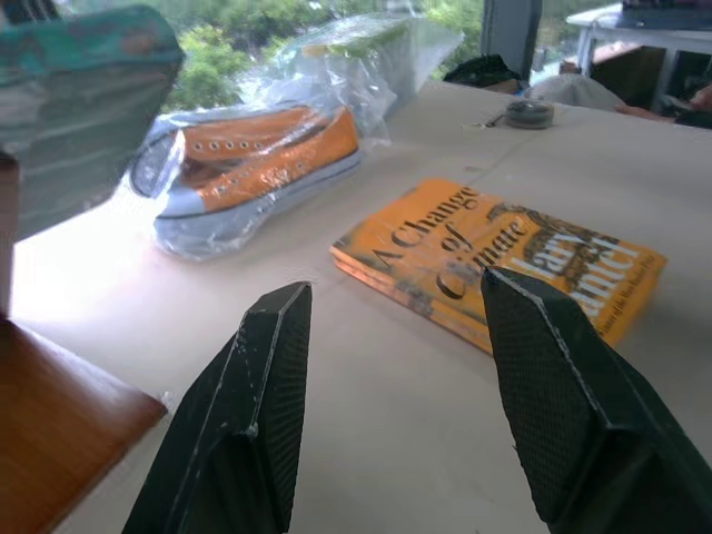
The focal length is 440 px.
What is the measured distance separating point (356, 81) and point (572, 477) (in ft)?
1.690

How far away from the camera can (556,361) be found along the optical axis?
0.068m

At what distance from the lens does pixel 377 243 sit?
1.186ft

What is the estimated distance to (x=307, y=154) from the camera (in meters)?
0.455

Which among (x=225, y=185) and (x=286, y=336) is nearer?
(x=286, y=336)

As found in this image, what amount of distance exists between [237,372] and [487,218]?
32.7 cm

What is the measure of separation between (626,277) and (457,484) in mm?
179

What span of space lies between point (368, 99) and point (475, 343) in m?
0.342

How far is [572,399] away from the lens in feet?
0.209

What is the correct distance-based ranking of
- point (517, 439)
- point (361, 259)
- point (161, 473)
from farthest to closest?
1. point (361, 259)
2. point (517, 439)
3. point (161, 473)

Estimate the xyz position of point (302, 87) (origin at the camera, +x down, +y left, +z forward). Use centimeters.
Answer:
(-22.1, 6.7, 53.4)

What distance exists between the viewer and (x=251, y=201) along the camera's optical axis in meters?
0.421

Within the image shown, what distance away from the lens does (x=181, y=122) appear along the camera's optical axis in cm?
43.0

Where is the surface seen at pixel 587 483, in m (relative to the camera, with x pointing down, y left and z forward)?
(0.031, -0.034, 0.064)

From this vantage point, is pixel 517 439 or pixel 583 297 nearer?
pixel 517 439

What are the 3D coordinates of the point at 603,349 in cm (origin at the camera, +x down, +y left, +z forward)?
(1.3, -3.8, 6.7)

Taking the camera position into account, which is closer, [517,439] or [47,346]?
[517,439]

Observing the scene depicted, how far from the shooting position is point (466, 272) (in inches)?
12.58

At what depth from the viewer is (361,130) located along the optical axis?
52.0cm

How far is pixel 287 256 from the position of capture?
0.397 m

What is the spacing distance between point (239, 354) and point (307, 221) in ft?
1.218

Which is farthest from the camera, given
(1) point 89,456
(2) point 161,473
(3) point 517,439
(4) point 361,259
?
(4) point 361,259

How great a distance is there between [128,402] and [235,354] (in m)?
0.250
